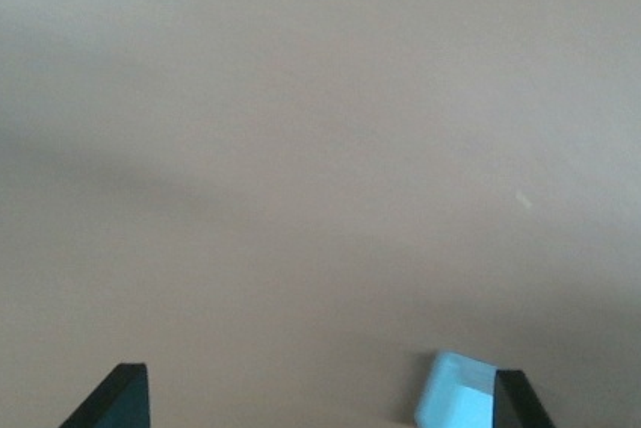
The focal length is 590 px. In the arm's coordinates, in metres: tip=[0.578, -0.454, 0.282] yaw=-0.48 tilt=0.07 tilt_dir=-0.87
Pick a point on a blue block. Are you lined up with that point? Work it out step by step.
Blue block: at (460, 427)
Going straight down, the gripper lands at: (321, 222)
Offset right in the image ≈ 0.094 m
Offset up in the image ≈ -0.140 m
Image right, in the arm's axes = (cos(yaw), sin(yaw)) = (cos(-0.48), sin(-0.48)) = (0.887, -0.462)
Image up, in the arm's axes = (-sin(yaw), cos(yaw)) = (0.462, 0.887)
Move = offset right * image right + offset up * image up = 0.094 * (0.887, -0.462) + (-0.140) * (0.462, 0.887) = (0.019, -0.168) m
New position = tip + move = (0.578, -0.454) + (0.019, -0.168) = (0.597, -0.622) m
Length of the move = sqrt(0.019^2 + (-0.168)^2) = 0.169 m
Lined up (within 0.02 m)? 0.169 >= 0.02, so no
